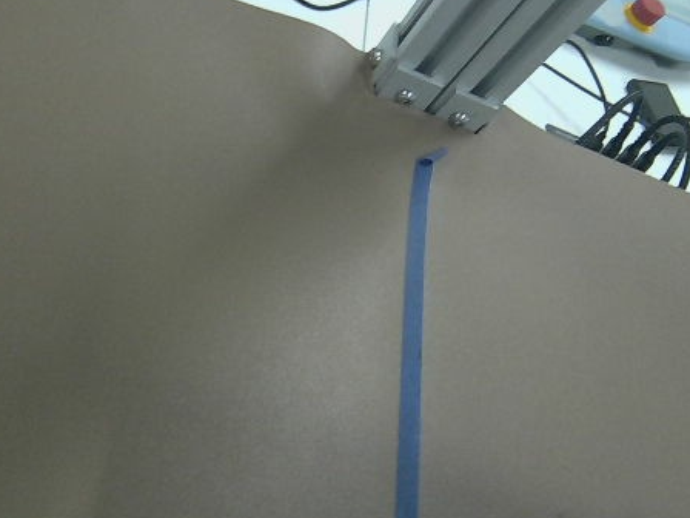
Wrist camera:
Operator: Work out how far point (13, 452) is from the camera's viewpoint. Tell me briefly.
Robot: Measured from the camera, point (13, 452) is 22.1 cm away.
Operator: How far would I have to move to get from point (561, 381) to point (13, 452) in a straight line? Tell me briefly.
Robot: The distance of point (561, 381) from point (13, 452) is about 23.4 cm.
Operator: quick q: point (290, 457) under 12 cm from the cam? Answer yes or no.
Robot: No
